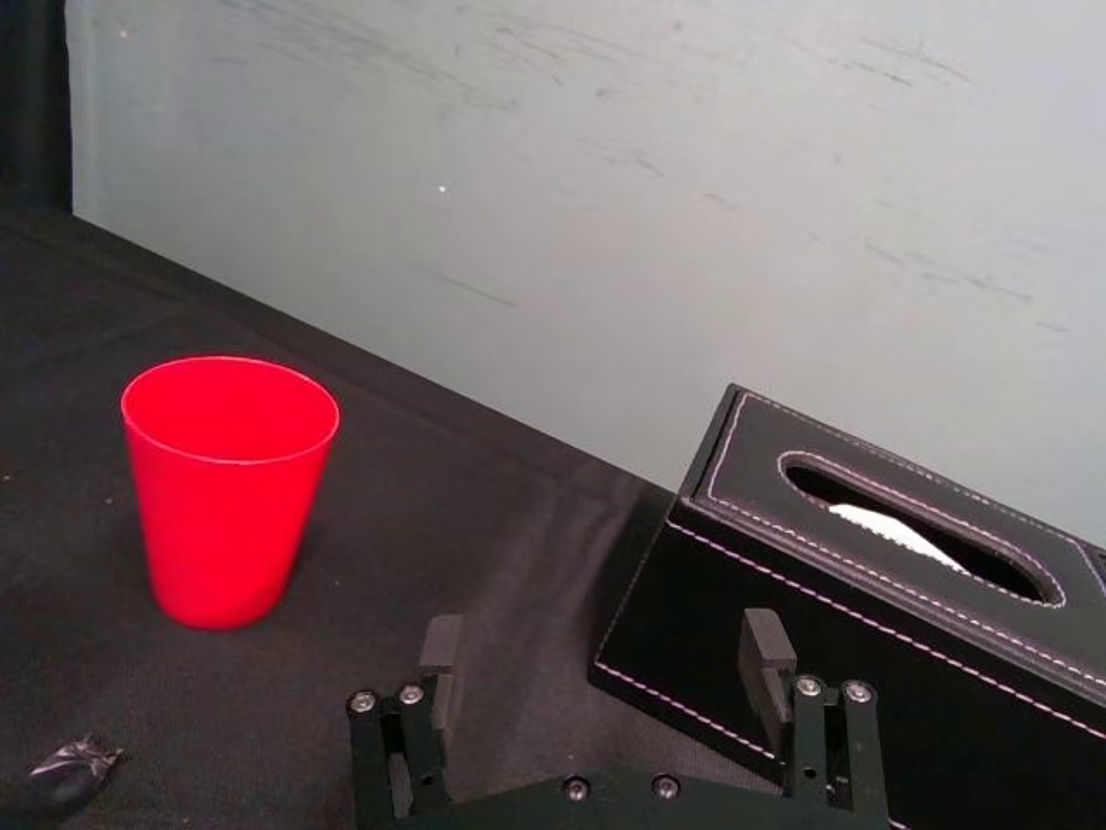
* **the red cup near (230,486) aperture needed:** 56 mm
